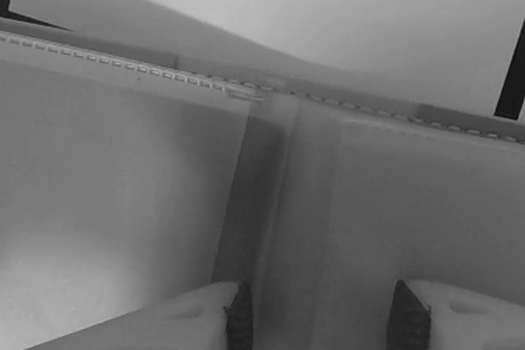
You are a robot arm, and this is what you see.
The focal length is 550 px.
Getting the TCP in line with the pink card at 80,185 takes 4.3 centimeters left and 1.7 centimeters up.
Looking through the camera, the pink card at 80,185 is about 9.6 centimeters away.
